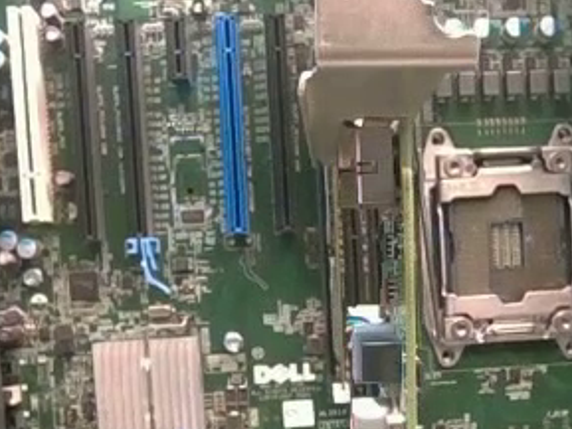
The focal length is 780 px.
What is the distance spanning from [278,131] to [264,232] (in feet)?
0.140

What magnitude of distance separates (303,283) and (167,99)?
97 millimetres

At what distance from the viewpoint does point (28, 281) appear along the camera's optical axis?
1.089 feet

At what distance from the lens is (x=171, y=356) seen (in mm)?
330

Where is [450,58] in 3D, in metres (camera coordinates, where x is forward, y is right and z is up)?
(0.132, 0.027, 0.025)

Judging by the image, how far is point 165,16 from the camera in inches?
13.52

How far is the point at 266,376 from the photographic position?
1.092 feet

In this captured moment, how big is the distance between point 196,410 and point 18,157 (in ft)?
0.416

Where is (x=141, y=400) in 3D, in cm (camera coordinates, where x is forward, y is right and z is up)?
(32.7, -6.1, -7.9)

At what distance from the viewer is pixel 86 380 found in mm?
331

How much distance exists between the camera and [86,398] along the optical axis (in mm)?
331

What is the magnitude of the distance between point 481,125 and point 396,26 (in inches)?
8.68

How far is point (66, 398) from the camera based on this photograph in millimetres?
330

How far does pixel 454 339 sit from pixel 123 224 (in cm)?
14.9

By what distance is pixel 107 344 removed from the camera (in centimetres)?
33.0

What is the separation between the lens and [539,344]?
0.336 m

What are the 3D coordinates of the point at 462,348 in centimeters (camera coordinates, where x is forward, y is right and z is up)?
(33.5, 7.7, -5.9)
